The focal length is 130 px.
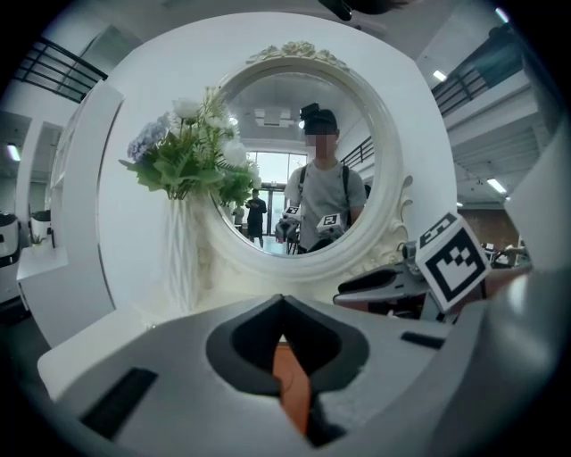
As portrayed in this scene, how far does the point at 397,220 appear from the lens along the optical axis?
273mm

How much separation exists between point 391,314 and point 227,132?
34.4cm

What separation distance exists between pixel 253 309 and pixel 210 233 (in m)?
0.248

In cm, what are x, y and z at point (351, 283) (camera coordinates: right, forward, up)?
(11.4, 20.4, -9.3)

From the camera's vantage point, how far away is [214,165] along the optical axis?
0.618 ft

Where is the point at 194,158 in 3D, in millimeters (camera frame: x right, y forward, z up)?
(-137, 169, 107)

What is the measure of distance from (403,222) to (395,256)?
89 mm

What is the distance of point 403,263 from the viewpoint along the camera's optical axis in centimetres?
15.6

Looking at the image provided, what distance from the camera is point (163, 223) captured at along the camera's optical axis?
0.585ft

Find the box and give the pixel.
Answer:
(291, 379)

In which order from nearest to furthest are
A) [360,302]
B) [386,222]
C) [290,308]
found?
[290,308]
[360,302]
[386,222]

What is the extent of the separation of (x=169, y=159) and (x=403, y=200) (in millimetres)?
488

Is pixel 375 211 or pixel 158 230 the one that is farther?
pixel 375 211

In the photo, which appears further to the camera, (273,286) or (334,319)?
(273,286)

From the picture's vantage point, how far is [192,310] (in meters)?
0.211

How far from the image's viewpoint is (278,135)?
137.54 inches

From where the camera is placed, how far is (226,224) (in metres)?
0.299

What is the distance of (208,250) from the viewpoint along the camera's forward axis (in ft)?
0.925
